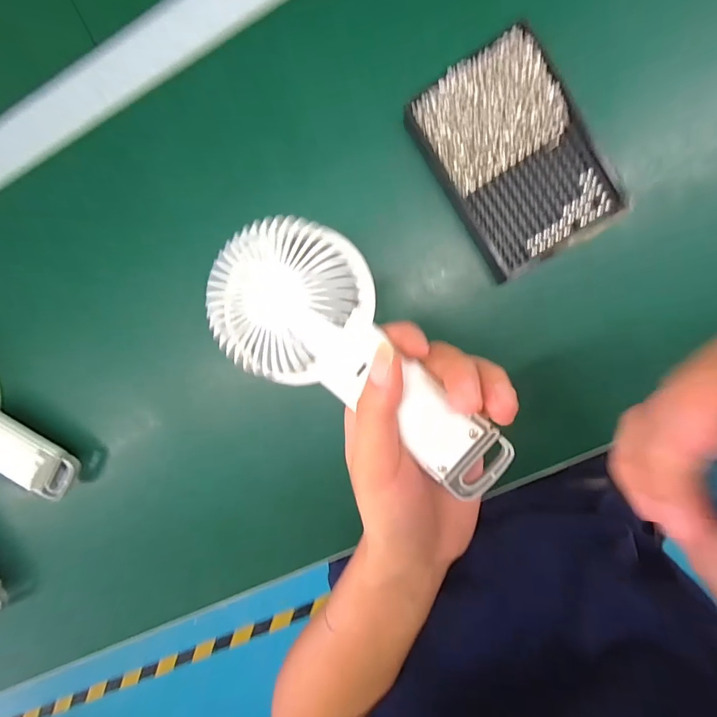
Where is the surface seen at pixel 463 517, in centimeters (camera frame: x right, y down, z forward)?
(5.9, 9.0, 21.5)

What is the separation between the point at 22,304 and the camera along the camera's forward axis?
40.9cm

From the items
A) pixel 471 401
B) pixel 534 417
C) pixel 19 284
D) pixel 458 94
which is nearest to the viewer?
pixel 471 401

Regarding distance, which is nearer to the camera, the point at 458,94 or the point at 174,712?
the point at 458,94

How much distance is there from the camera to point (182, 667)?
3.786 ft

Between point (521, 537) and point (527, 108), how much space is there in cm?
33.0

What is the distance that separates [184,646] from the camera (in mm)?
1133

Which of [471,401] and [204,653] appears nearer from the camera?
[471,401]

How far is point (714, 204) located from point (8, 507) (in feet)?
2.156

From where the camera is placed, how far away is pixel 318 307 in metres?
0.188

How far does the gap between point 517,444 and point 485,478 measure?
4.56 inches

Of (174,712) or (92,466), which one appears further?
(174,712)

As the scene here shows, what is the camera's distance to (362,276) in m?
0.216

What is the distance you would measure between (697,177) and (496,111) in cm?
14.5

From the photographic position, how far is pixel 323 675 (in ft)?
0.846

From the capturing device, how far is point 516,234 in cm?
26.3

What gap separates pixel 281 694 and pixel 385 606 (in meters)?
0.155

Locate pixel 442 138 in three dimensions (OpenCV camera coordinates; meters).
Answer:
(0.056, -0.146, 0.252)

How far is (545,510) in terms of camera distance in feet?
1.105

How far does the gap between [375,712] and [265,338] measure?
0.273 meters

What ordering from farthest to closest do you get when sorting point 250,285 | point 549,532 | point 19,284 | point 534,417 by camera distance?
point 19,284, point 549,532, point 534,417, point 250,285

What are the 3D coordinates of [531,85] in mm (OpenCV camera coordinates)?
(109, -173, 242)

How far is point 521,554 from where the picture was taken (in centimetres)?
32.6
